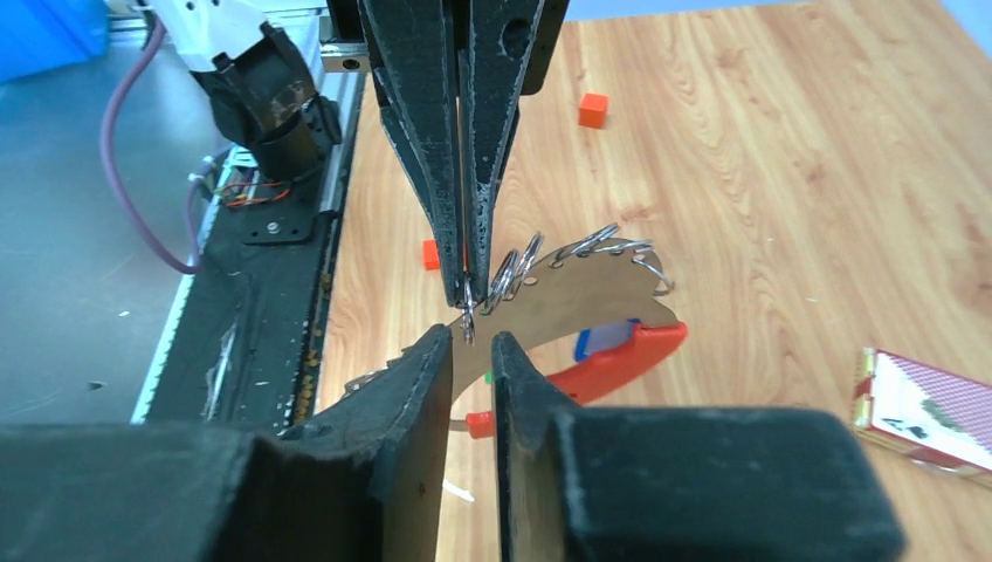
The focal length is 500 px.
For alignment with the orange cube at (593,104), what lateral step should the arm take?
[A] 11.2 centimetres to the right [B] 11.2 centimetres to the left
[A]
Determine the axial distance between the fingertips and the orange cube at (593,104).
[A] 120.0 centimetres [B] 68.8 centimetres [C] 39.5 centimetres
[C]
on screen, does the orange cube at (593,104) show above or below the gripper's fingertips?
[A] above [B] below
[A]
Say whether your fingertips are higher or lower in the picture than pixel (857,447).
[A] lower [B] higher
[B]
